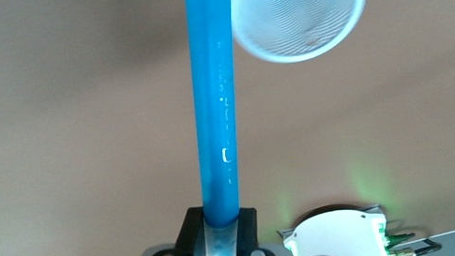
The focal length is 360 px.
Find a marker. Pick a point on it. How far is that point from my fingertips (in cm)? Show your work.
Where the fingertips would meet: pixel (221, 227), depth ≈ 16.4 cm
Marker: pixel (214, 121), depth ≈ 13.4 cm
Ahead = object depth - fingertip depth = 13.4 - 16.4 = -3.0 cm
Right of the fingertips ≈ -0.1 cm
Down from the fingertips ≈ -5.0 cm
Distance = sqrt(ahead^2 + right^2 + down^2) = sqrt((-3.0)^2 + (-0.1)^2 + (-5.0)^2) = 5.8 cm
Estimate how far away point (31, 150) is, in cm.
46.2
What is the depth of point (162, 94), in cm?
41.4
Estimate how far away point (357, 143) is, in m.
0.503
